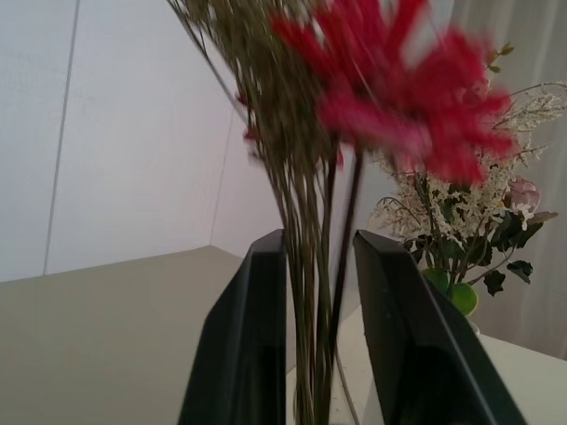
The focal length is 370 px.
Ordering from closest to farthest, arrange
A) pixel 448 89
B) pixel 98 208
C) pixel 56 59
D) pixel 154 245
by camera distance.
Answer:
pixel 448 89
pixel 56 59
pixel 98 208
pixel 154 245

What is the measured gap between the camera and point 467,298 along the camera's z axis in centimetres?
26.2

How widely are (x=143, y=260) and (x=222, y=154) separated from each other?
30.8 centimetres

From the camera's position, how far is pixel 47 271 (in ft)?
1.818

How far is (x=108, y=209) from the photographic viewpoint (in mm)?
624

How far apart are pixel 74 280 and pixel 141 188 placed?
0.654 feet

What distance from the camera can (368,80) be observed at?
8.3 centimetres

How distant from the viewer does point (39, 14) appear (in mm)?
464

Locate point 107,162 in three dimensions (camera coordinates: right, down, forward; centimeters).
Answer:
(-29.0, -8.3, 60.0)

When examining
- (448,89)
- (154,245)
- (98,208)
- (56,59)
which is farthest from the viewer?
(154,245)

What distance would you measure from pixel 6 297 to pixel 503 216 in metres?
0.563

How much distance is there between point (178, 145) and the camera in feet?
2.405

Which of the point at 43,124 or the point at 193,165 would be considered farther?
the point at 193,165

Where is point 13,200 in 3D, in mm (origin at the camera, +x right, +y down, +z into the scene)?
(-365, -16, 488)

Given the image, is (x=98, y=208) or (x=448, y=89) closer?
(x=448, y=89)

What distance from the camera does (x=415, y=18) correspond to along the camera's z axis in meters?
0.081

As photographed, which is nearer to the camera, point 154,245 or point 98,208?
point 98,208

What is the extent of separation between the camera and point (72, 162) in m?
0.547

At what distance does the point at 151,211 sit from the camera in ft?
2.331

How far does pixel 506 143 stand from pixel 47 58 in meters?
0.573

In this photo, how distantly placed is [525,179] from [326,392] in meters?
0.226

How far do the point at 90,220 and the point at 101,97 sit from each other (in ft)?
0.656

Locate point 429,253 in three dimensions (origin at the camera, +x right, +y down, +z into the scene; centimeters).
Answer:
(10.9, 3.1, 27.0)
